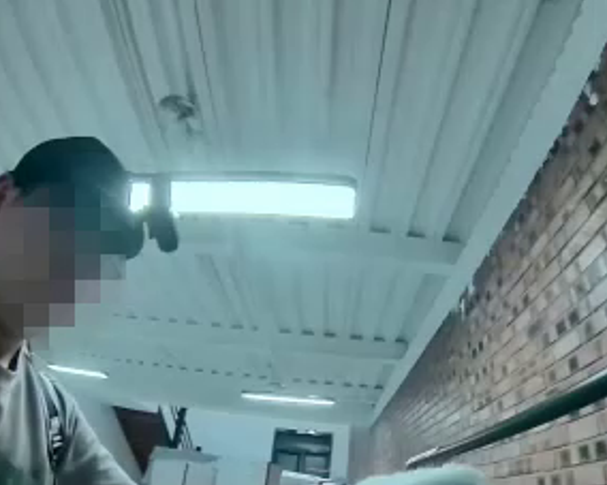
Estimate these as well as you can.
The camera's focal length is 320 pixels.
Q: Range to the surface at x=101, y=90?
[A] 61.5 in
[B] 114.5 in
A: [A] 61.5 in
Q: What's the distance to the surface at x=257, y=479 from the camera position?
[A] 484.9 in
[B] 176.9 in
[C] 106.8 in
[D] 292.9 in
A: [B] 176.9 in
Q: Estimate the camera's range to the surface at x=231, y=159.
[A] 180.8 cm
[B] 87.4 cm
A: [A] 180.8 cm
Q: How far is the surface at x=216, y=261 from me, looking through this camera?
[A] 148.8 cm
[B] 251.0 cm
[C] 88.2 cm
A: [B] 251.0 cm
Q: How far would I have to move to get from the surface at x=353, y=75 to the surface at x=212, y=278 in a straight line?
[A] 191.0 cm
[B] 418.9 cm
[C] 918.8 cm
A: [A] 191.0 cm
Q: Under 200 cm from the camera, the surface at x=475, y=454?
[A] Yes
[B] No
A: [A] Yes
